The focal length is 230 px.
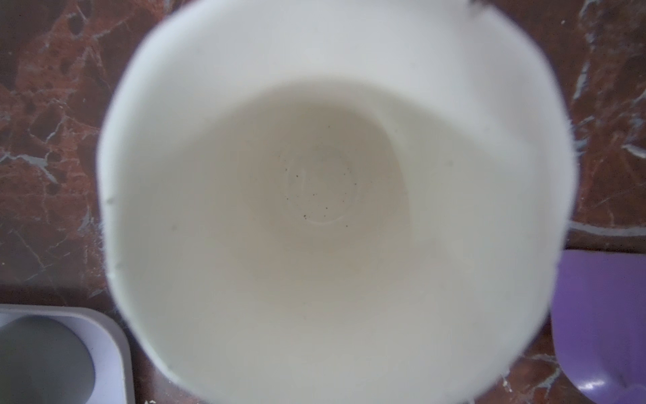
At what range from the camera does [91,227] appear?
0.16m

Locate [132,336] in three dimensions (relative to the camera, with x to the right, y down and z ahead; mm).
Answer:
(-136, 93, 169)

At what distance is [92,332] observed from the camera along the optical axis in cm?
16.8

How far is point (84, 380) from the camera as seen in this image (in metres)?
0.17

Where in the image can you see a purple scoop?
[601, 322]

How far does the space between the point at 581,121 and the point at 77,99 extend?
324 millimetres

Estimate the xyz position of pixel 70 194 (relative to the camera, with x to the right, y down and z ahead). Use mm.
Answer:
(-172, -6, 160)

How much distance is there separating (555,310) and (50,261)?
35.2cm

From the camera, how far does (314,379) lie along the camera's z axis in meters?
0.05

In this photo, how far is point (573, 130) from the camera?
0.14 m

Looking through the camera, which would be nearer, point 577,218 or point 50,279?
point 577,218

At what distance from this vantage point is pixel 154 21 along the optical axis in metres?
0.14

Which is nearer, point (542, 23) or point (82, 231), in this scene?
point (542, 23)

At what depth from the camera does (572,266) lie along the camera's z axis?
146 mm

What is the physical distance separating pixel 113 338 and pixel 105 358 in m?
0.03

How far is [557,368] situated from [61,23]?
400 millimetres

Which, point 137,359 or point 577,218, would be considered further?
point 137,359

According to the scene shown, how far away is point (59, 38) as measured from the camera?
147mm
